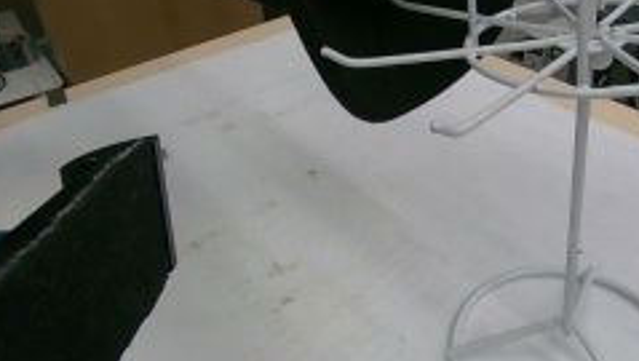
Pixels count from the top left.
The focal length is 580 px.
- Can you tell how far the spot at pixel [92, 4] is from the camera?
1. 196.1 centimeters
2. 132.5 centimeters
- 1
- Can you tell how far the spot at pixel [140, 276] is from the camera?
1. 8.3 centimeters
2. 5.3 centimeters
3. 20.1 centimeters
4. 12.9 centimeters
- 1
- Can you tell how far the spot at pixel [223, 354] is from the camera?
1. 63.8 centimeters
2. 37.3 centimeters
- 2
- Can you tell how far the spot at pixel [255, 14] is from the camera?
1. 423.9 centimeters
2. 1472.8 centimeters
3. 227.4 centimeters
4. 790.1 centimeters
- 3
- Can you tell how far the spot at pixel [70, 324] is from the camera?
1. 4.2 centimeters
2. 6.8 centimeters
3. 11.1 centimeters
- 2
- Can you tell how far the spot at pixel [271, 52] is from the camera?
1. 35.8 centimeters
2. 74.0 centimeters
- 2
